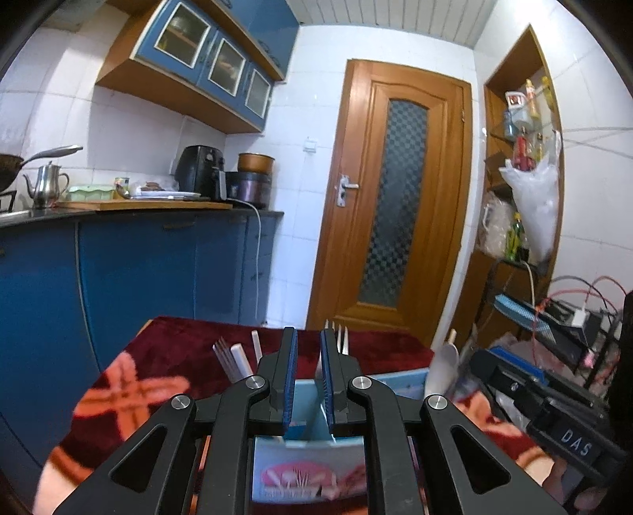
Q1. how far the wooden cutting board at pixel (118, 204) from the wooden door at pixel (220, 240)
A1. A straight line from the wooden cutting board at pixel (118, 204) to the wooden door at pixel (220, 240) would be 22 inches long.

